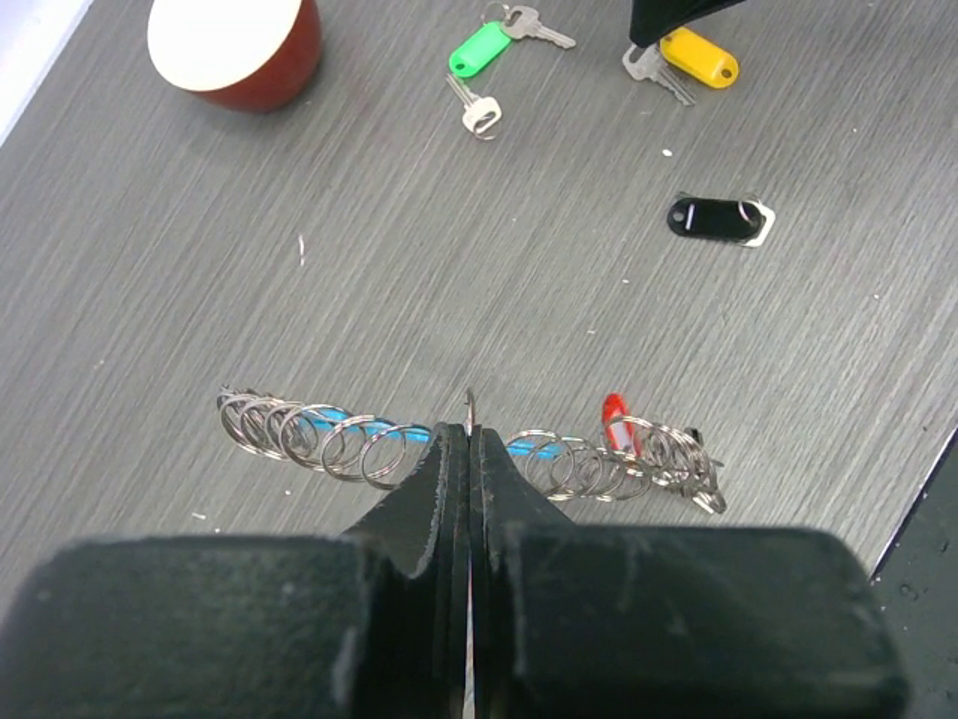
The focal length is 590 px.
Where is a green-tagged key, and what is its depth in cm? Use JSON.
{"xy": [490, 41], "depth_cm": 38.0}
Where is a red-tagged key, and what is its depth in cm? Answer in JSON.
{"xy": [617, 405], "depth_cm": 31.3}
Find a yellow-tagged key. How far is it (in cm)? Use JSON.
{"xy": [696, 56], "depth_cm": 33.1}
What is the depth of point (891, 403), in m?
0.283
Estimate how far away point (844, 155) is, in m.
0.310
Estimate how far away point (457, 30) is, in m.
0.394
